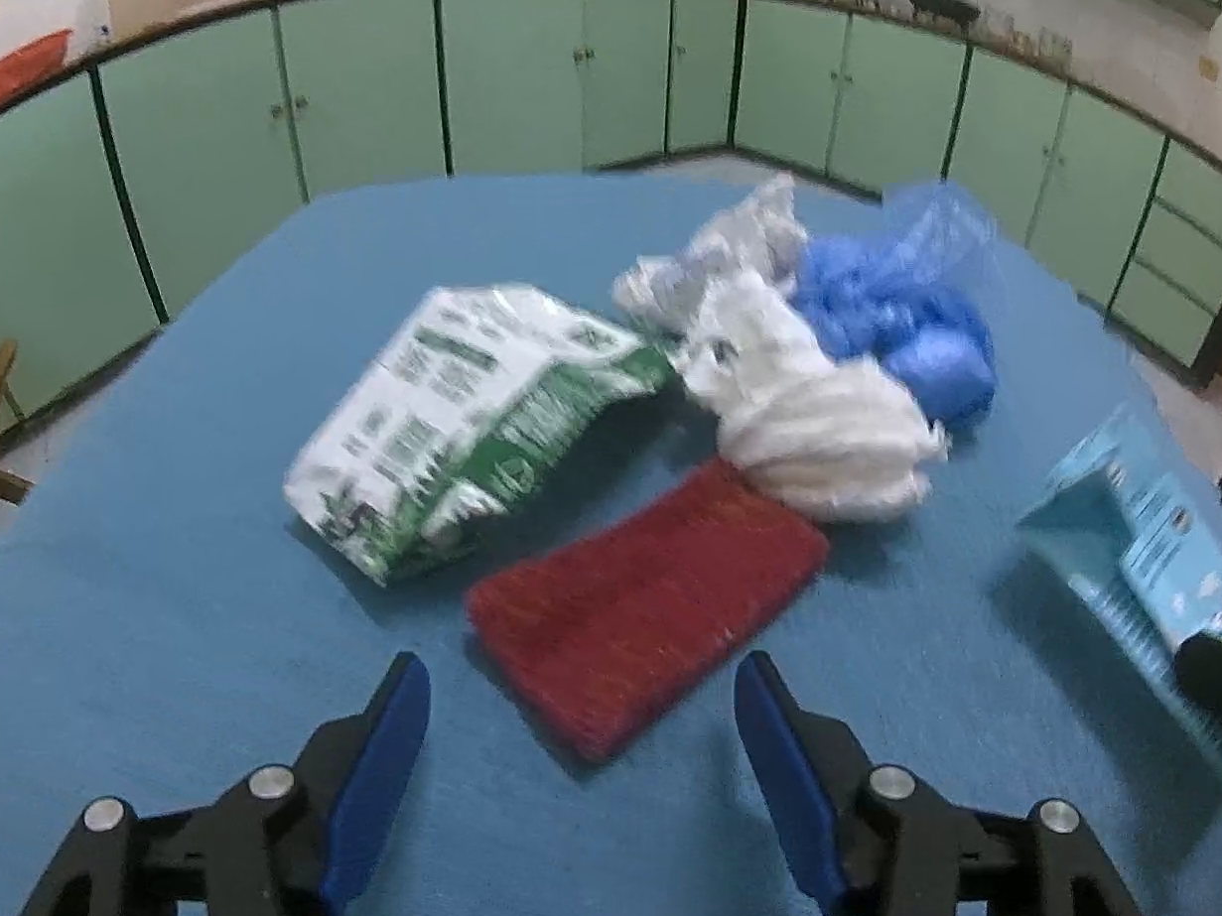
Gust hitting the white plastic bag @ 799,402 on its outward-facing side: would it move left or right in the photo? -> left
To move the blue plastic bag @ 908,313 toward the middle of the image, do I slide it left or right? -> left
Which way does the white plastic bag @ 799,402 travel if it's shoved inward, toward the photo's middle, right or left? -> left
